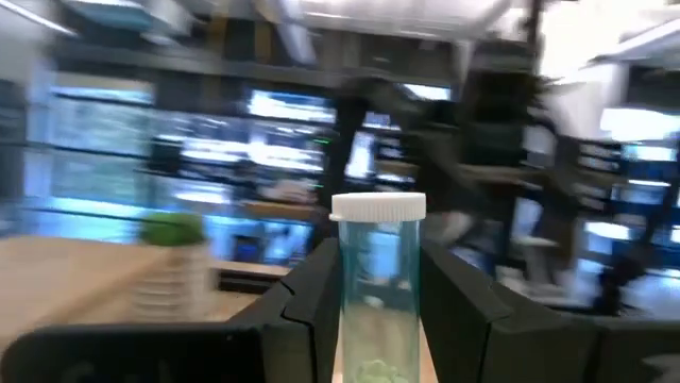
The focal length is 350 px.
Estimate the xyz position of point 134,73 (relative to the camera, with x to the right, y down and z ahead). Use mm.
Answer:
(-2386, -1377, 3891)

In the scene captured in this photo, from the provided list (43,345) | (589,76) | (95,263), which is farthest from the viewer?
(589,76)

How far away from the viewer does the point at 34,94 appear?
145.15 inches

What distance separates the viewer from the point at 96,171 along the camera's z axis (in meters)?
3.86

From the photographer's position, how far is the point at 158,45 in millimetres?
3904

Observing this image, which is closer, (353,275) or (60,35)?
(353,275)

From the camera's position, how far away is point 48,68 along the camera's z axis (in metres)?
3.83

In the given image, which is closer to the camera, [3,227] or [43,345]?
[43,345]

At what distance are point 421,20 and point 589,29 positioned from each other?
1.63m

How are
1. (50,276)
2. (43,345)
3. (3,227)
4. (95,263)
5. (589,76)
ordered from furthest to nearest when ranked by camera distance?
(589,76), (3,227), (95,263), (50,276), (43,345)

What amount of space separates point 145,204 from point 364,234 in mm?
4363

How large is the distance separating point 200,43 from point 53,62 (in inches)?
65.11

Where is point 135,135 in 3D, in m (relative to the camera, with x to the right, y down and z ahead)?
(-2.359, -0.670, 3.873)

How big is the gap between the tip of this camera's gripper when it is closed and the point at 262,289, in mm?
634

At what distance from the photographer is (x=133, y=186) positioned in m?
3.86

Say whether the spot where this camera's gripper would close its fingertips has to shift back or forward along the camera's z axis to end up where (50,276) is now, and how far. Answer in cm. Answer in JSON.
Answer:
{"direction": "forward", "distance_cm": 19.6}

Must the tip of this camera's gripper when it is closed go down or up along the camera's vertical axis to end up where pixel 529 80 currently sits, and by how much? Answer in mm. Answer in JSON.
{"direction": "up", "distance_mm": 103}

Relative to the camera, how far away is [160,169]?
3853 millimetres

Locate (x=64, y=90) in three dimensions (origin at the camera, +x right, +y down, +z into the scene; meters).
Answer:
(-3.175, -1.179, 3.870)

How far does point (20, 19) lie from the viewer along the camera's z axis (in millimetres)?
3494

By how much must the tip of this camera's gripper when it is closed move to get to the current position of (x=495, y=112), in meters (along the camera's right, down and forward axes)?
(0.104, -0.081, 0.148)

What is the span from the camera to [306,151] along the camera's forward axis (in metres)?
3.86

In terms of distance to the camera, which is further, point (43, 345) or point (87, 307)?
point (87, 307)

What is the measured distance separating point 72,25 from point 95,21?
0.793 ft

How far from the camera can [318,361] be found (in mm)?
66

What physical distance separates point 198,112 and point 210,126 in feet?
0.74

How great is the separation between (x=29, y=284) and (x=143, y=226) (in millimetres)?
270
